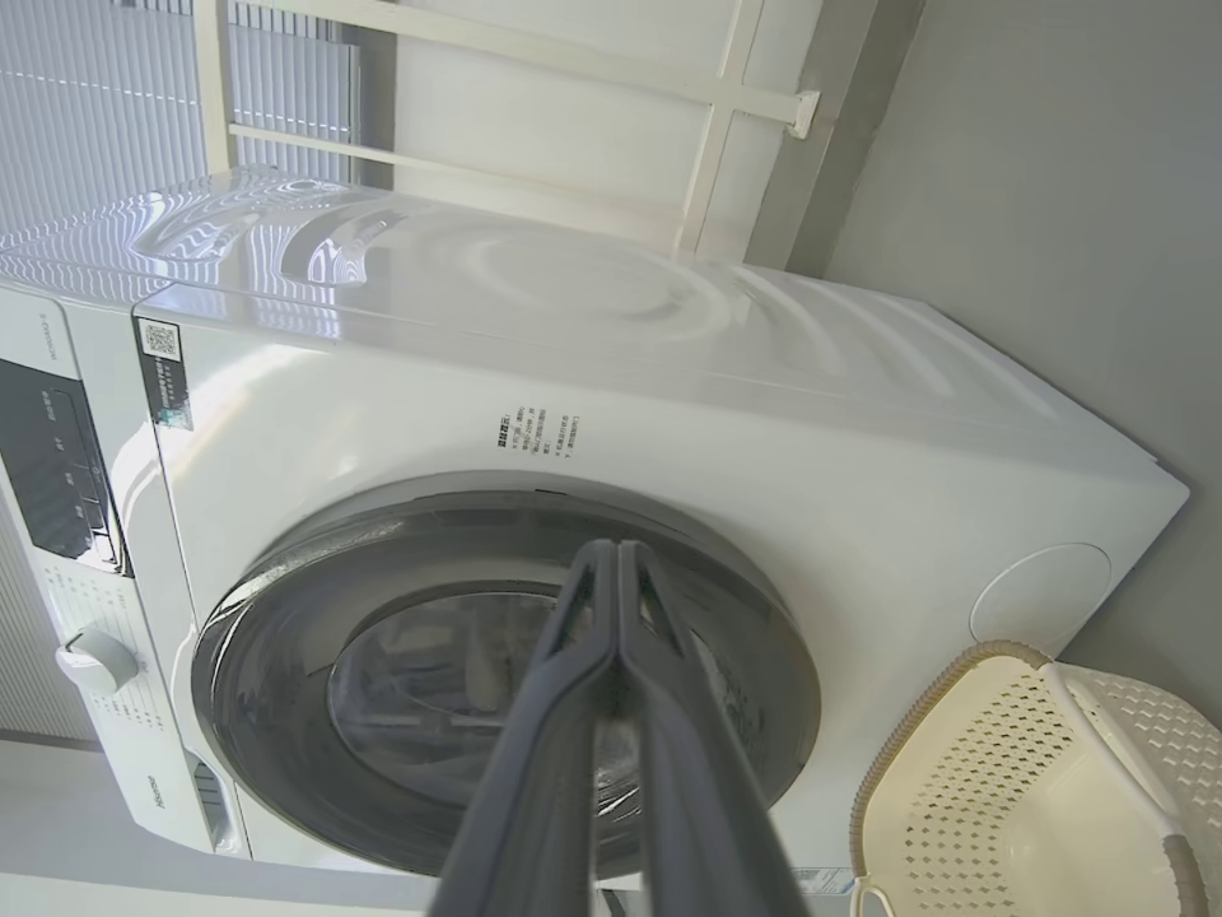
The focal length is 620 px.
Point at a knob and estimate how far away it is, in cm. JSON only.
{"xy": [97, 661], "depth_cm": 45.1}
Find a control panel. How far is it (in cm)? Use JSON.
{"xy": [46, 457], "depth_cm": 37.3}
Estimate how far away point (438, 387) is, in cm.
35.1
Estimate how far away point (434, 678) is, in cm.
48.9
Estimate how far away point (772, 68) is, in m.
0.994
